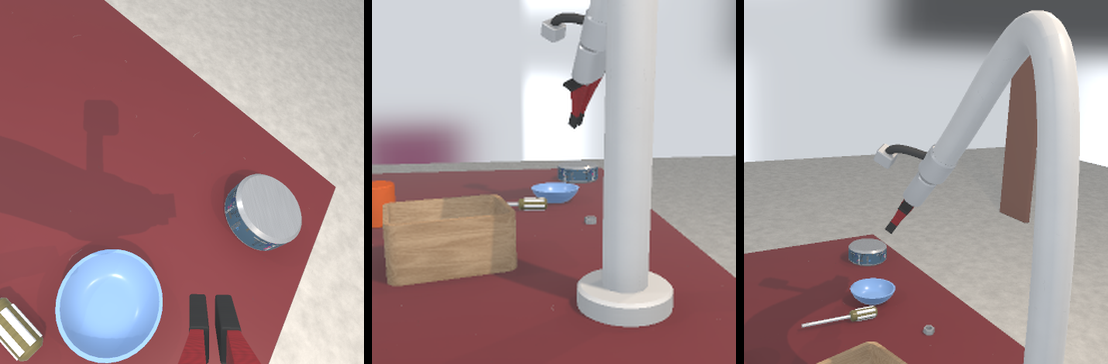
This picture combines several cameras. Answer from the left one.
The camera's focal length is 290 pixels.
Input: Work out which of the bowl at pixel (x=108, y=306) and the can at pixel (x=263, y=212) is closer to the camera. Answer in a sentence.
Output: That's the bowl.
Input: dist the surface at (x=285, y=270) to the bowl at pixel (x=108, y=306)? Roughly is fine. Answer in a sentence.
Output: My estimate is 20 centimeters.
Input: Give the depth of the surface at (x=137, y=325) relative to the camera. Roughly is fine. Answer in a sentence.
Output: It's about 24 centimeters away.
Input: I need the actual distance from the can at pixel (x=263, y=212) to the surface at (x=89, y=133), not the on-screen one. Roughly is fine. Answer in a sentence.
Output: It's about 21 centimeters.
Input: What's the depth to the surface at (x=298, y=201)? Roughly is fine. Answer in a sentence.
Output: That's 39 centimeters.
